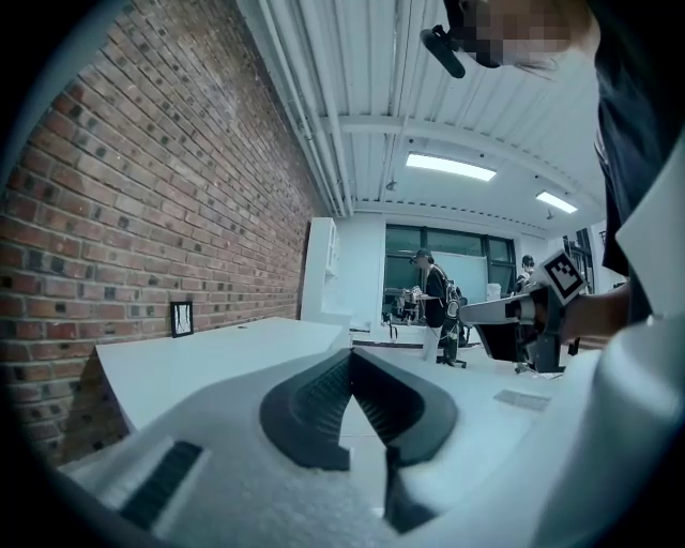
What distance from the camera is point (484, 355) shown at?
221.0cm

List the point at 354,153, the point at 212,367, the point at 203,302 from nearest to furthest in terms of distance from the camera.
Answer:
the point at 212,367 → the point at 203,302 → the point at 354,153

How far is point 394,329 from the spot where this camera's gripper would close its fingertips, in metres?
3.26

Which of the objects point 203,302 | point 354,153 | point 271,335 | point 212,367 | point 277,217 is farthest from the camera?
point 354,153

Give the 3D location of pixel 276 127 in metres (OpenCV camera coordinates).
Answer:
(-0.602, -1.213, 1.023)

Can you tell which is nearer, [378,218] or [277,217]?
[277,217]

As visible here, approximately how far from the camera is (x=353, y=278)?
304.1 centimetres

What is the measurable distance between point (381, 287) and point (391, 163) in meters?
2.11

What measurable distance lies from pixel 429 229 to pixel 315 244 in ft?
9.39

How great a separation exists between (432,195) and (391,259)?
1581mm

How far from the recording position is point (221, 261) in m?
0.76

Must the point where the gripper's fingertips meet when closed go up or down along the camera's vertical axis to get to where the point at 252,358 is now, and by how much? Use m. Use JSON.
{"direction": "down", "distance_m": 0.272}

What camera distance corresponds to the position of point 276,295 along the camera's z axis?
1.41 meters

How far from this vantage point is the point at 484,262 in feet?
10.70

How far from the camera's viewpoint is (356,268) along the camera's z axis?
10.108 ft

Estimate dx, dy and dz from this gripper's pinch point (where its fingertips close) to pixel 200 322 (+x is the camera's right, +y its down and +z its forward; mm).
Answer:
(-747, 200, 515)

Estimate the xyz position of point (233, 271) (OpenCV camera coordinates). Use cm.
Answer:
(-69.8, -0.5, 86.7)

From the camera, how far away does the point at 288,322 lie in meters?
1.21

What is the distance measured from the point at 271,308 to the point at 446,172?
120.20 inches

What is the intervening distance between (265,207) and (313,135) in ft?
3.40

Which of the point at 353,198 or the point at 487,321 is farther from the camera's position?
the point at 353,198

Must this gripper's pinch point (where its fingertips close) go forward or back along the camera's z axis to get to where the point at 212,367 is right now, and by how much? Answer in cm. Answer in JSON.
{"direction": "forward", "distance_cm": 26.7}

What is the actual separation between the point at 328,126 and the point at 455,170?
155.4cm

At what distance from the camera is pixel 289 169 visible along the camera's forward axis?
4.552ft

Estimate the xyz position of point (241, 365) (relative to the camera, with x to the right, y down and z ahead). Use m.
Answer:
(-0.361, 0.315, 0.443)

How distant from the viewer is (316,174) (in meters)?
2.08

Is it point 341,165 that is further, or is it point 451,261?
point 451,261
